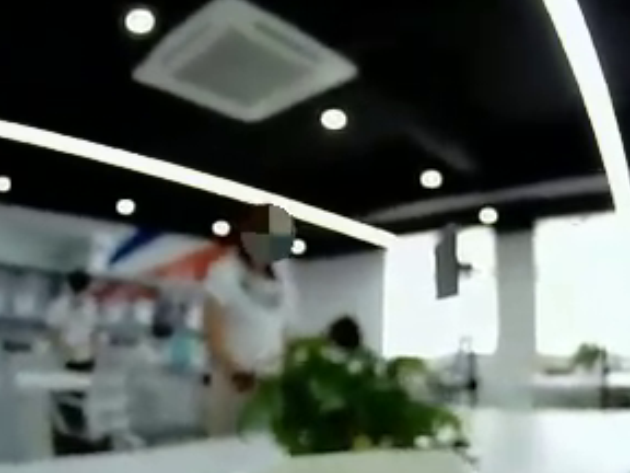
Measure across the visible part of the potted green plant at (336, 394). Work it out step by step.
True size ~ 32.2 cm
Edge pixels: (251, 399), (430, 389)
Apparent size = sqrt((430 - 251)**2 + (399 - 389)**2) = 179 px
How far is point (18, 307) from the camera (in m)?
4.076
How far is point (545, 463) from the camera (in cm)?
102.1
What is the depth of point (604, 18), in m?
2.062
